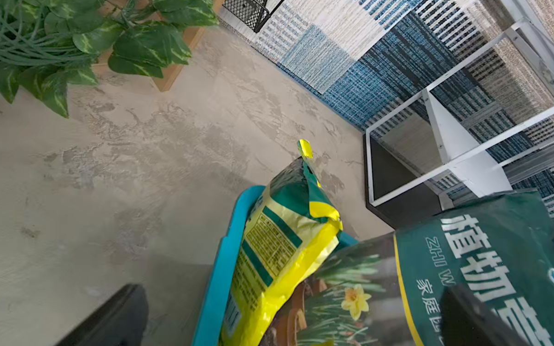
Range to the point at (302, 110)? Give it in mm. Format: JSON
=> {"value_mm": 618}
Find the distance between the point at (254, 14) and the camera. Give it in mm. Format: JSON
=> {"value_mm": 473}
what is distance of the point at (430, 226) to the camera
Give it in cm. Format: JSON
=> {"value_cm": 28.0}
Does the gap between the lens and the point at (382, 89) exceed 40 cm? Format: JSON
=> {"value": true}
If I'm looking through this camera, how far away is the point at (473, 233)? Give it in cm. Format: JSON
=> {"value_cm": 26.3}
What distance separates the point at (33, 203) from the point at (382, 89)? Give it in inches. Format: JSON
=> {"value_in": 24.9}
